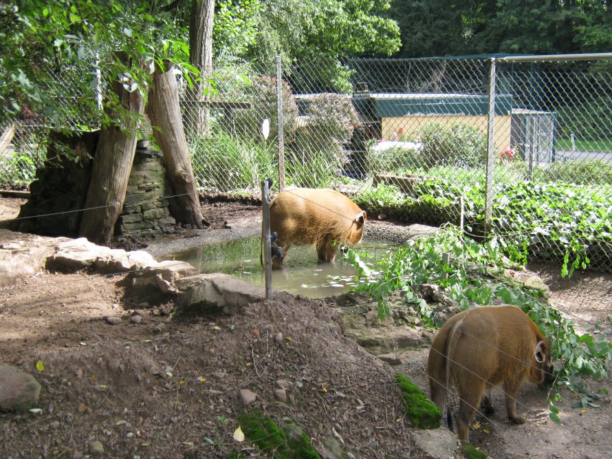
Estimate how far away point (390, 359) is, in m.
4.590
